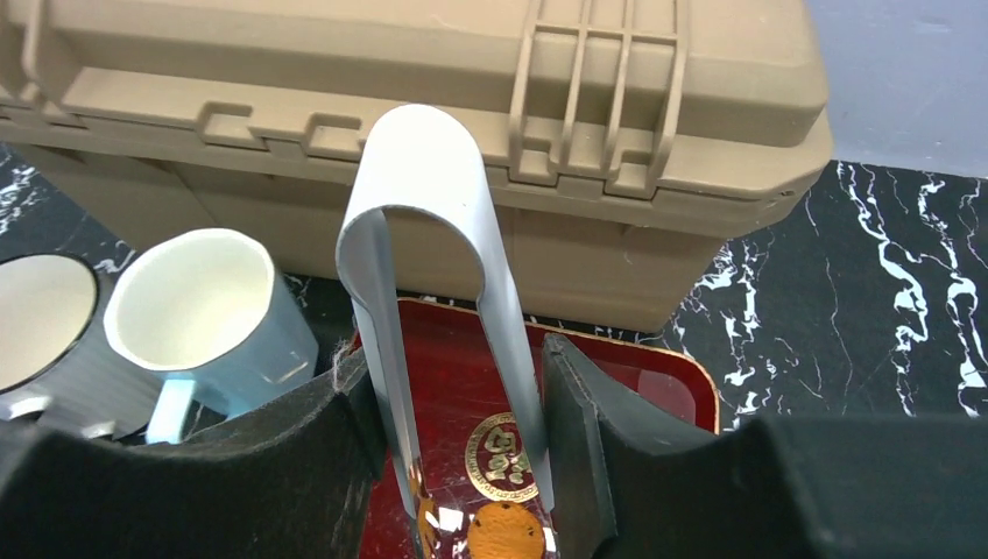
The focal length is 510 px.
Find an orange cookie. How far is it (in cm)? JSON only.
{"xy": [506, 536], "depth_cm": 28.7}
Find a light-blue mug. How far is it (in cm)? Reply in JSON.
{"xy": [204, 320], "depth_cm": 24.8}
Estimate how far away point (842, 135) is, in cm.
43.6
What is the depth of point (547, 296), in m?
0.325
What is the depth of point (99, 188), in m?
0.312
